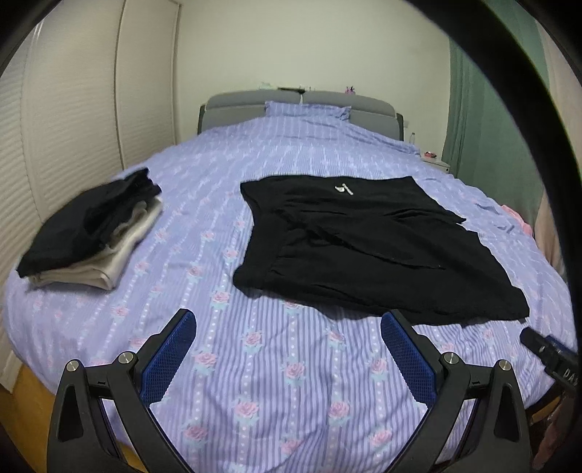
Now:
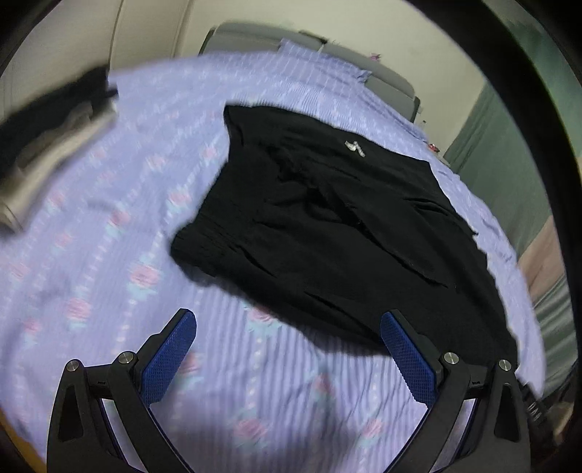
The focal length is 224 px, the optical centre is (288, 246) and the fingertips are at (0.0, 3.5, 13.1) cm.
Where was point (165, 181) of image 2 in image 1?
[217, 245]
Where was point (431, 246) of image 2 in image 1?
[411, 243]
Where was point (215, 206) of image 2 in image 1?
[253, 253]
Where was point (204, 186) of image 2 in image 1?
[243, 244]
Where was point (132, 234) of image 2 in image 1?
[206, 277]
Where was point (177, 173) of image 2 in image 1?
[223, 239]
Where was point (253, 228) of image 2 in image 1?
[277, 260]
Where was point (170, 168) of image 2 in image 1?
[218, 237]
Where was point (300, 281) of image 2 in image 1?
[308, 280]
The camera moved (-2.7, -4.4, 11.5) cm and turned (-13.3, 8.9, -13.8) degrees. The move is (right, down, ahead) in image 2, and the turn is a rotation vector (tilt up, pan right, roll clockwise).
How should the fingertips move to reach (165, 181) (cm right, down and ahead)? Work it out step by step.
In image 1: (217, 245)
Lens distortion: too large to triangulate
Estimated depth ≈ 18.3 cm
Right of the camera ≈ -11.7 cm
Down from the camera ≈ -6.2 cm
From the fingertips = (right, down, depth) - fingertips = (-11.7, -6.2, 18.3) - (0.0, 3.5, 13.1) = (-11.7, -9.7, 5.2) cm
Between the fingers? no
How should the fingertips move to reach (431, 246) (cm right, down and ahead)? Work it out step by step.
In image 1: (411, 243)
Lens distortion: too large to triangulate
Estimated depth ≈ 25.8 cm
Right of the camera ≈ 19.3 cm
Down from the camera ≈ 0.0 cm
From the fingertips = (right, down, depth) - fingertips = (19.3, 0.0, 25.8) - (0.0, 3.5, 13.1) = (19.3, -3.5, 12.7) cm
Between the fingers? no
